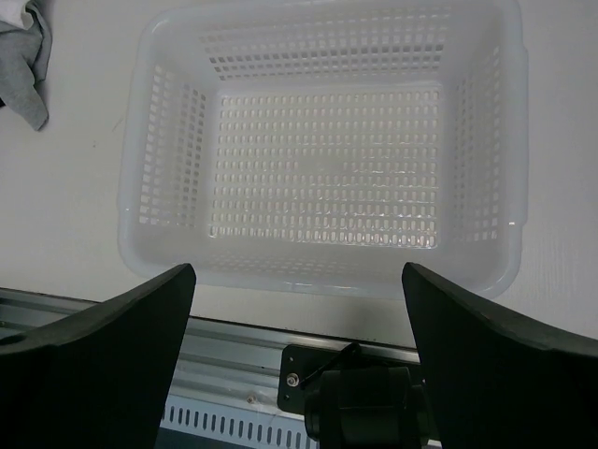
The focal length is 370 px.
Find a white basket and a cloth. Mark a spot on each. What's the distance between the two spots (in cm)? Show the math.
White basket: pixel (319, 145), depth ≈ 41.8 cm
Cloth: pixel (23, 47), depth ≈ 49.5 cm
Offset across the image ≈ 42.9 cm
Depth offset = 49.5 - 41.8 = 7.7 cm
Straight-line distance = √(offset across the image² + depth offset²) = √(42.9² + 7.7²) = 43.6 cm
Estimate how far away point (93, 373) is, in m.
0.080
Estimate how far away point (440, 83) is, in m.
0.391
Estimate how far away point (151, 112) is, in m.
0.364
